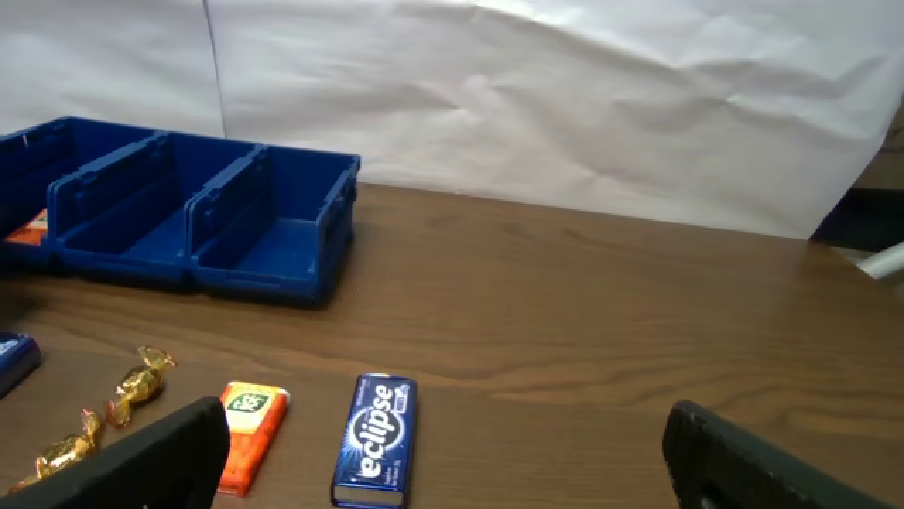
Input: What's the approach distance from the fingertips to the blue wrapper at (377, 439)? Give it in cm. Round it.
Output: Around 10cm.
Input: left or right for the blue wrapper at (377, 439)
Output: Left.
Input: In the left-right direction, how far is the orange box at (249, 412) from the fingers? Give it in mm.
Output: Left 40mm.
